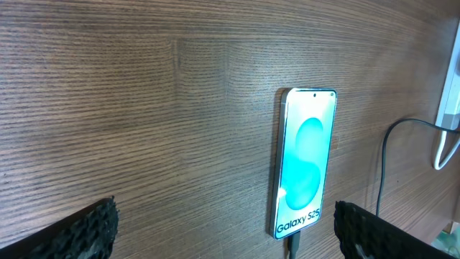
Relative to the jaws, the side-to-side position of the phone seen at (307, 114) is 6.9 centimeters right.
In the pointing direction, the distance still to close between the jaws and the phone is 12.2 centimeters.
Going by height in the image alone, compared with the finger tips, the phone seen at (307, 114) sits higher.
